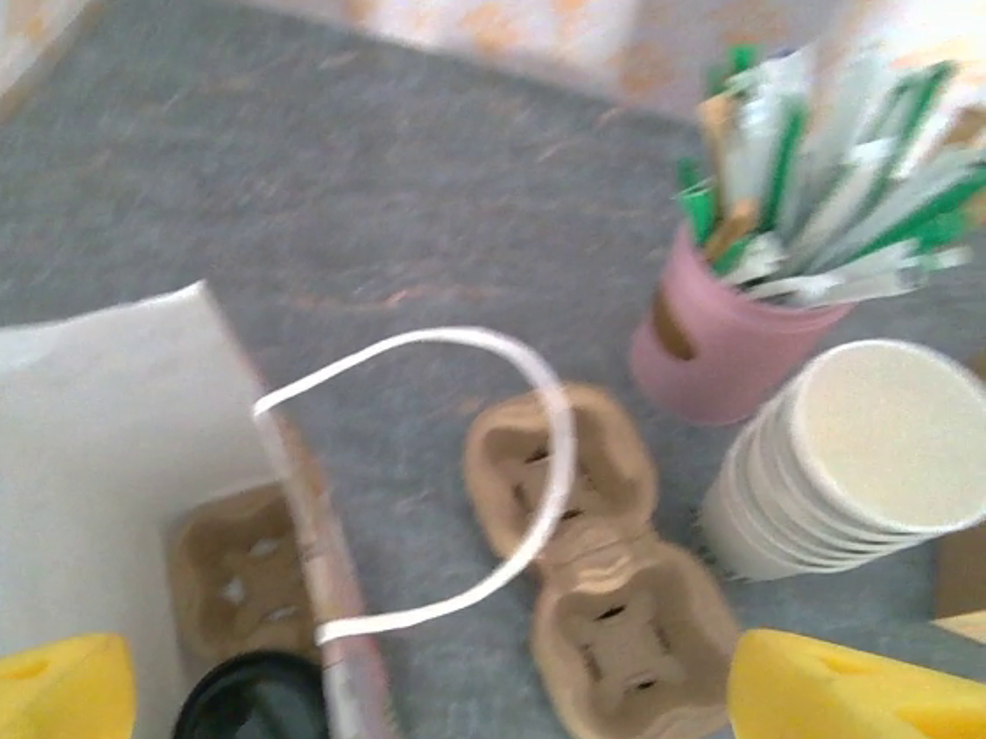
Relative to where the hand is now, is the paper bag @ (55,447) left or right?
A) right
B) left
B
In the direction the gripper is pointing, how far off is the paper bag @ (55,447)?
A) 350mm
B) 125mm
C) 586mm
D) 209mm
D
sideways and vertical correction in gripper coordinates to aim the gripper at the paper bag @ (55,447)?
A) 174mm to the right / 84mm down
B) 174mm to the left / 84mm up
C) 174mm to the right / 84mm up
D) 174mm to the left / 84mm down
D
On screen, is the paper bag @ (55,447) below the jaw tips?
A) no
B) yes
A
